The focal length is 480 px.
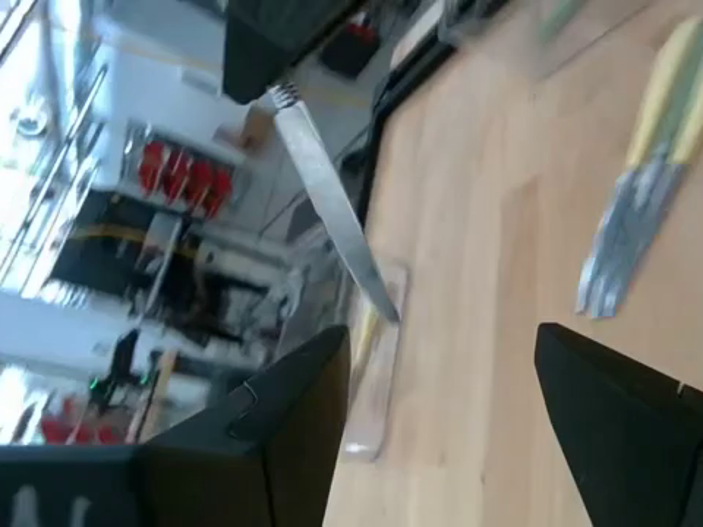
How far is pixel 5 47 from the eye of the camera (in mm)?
4029

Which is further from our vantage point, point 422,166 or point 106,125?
point 106,125

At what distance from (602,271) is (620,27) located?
0.743 ft

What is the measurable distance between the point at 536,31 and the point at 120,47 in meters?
5.35

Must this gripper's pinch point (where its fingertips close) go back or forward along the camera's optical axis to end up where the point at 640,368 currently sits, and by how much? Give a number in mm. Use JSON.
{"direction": "back", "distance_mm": 32}

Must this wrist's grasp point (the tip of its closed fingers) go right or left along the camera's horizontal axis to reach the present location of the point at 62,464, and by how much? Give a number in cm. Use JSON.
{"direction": "left", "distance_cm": 4.2}

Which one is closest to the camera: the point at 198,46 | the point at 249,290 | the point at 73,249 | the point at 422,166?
the point at 422,166

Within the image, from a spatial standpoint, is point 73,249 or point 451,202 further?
point 73,249

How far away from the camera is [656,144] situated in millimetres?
308

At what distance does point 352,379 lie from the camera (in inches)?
23.27

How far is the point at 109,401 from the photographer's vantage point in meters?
2.97

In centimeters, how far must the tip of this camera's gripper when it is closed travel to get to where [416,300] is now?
43.0

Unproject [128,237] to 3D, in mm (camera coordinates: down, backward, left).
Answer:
(-152, -2943, 1317)

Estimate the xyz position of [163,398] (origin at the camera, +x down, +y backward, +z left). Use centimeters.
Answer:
(74.0, -267.5, 101.8)

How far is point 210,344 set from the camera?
3379 millimetres

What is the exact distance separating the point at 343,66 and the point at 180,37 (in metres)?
1.86

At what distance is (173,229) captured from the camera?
118.39 inches

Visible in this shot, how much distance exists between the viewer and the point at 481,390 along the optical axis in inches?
15.27

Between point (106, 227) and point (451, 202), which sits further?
point (106, 227)

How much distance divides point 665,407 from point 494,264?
37.9 centimetres

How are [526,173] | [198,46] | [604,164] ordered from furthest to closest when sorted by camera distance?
[198,46]
[526,173]
[604,164]

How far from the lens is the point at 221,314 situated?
3333mm

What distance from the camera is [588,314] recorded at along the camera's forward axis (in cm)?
31.7

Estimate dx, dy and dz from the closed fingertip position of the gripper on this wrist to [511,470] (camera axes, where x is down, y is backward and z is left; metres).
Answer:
(0.129, -0.220, -0.095)

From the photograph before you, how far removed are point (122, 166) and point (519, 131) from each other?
5.36 meters

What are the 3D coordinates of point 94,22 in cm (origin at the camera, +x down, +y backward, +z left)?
(-230.4, -476.3, 244.2)

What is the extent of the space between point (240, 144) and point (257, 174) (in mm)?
379
